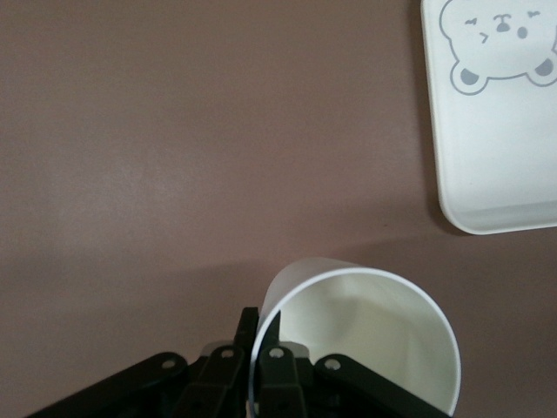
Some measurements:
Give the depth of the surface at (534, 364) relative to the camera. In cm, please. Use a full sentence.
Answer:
The surface at (534, 364) has a depth from the camera of 29.0 centimetres.
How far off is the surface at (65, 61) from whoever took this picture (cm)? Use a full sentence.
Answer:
The distance between the lens and the surface at (65, 61) is 28.5 centimetres.
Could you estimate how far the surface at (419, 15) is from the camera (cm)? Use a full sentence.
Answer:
The depth of the surface at (419, 15) is 28.1 centimetres.
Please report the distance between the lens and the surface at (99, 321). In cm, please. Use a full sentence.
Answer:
The z-distance from the camera to the surface at (99, 321) is 29.3 centimetres.
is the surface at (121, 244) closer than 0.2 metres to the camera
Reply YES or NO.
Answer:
NO
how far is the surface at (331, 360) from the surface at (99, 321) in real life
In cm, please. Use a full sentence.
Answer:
In the real scene, the surface at (99, 321) and the surface at (331, 360) are separated by 25.6 centimetres, point to point.
